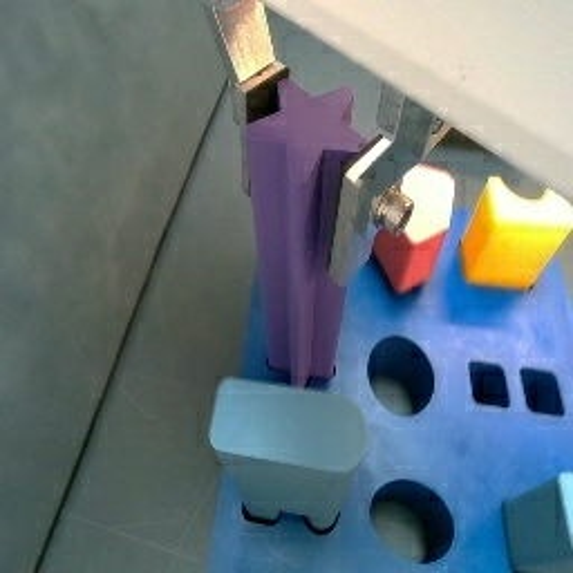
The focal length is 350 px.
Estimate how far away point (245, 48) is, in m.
0.125
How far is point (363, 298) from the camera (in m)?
0.259
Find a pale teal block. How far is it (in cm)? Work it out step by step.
Location: (287, 446)
Endpoints: (211, 439), (356, 468)
Span in pixels = sqrt((356 - 211)**2 + (468 - 439)**2) = 148 px
Actual span ~ 4.9 cm
Depth = focal length * actual span / span in pixels = 350 * 4.9 / 148 = 11.6 cm
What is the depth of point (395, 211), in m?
0.106
